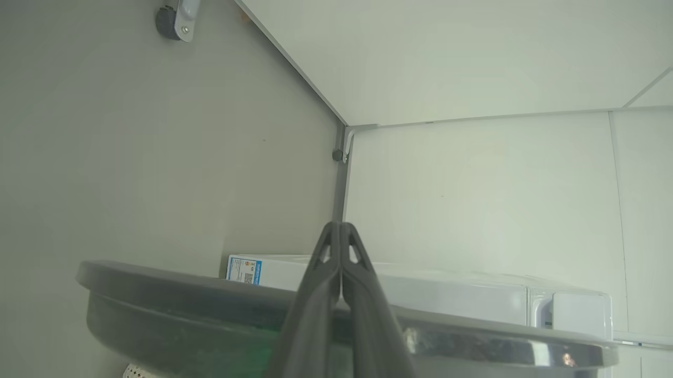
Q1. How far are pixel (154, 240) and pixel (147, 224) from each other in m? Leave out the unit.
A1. 0.035

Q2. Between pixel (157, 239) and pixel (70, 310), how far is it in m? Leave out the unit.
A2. 0.166

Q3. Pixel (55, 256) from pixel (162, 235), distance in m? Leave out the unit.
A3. 0.156

